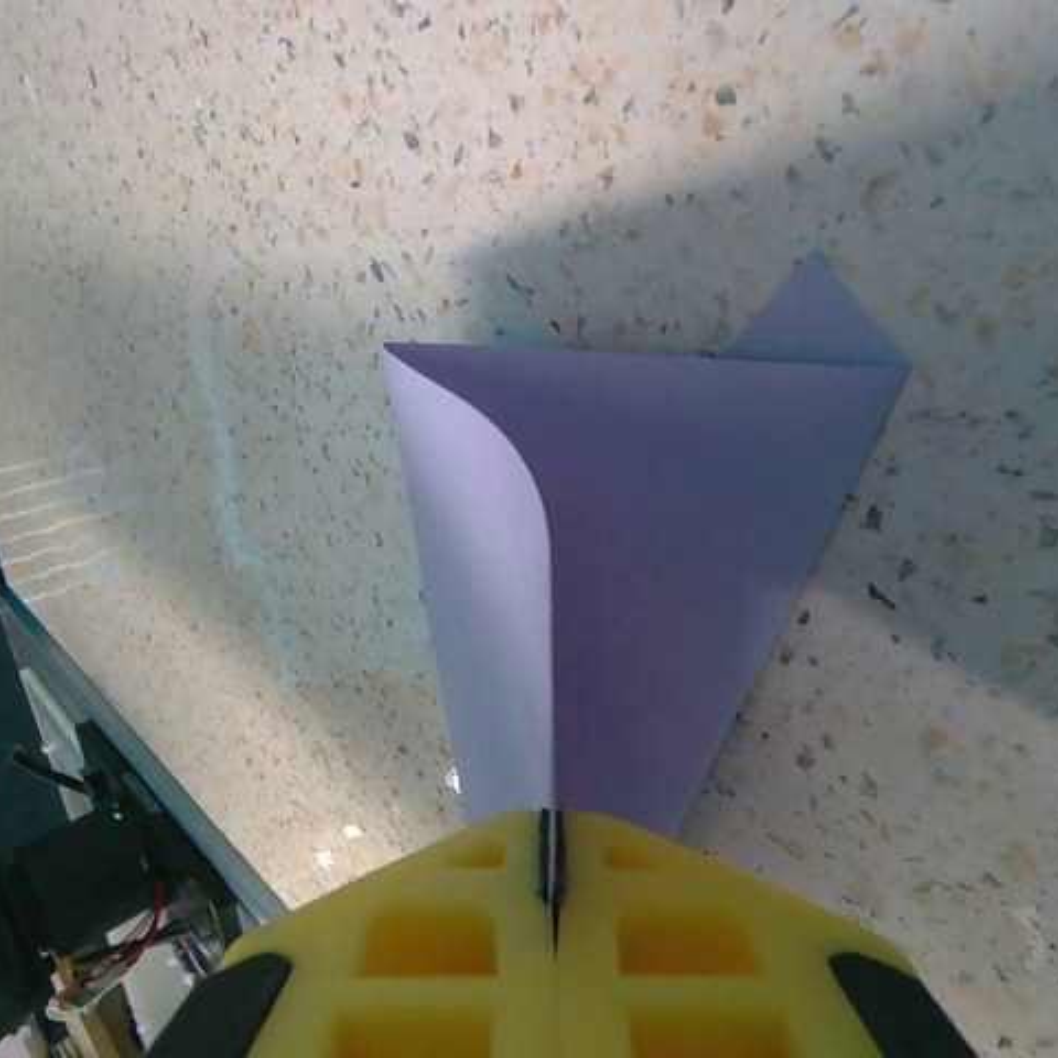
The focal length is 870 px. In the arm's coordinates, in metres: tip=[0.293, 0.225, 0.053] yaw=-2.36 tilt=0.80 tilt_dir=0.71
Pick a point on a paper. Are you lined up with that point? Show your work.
Paper: at (664, 552)
Where the gripper would land if lowered straight down: (790, 687)
Offset right in the image ≈ -0.008 m
Offset up in the image ≈ 0.025 m
Image right, in the arm's axes = (cos(yaw), sin(yaw)) = (cos(-2.36), sin(-2.36)) = (-0.710, -0.704)
Image up, in the arm's axes = (-sin(yaw), cos(yaw)) = (0.704, -0.710)
Move = offset right · image right + offset up · image up = -0.008 · (-0.710, -0.704) + 0.025 · (0.704, -0.710) = (0.023, -0.012) m
New position = tip + move = (0.293, 0.225) + (0.023, -0.012) = (0.316, 0.213) m
Distance to move = √(0.023² + (-0.012)²) = 0.026 m
Lined up (within 0.02 m)? 0.026 ≥ 0.02, so no
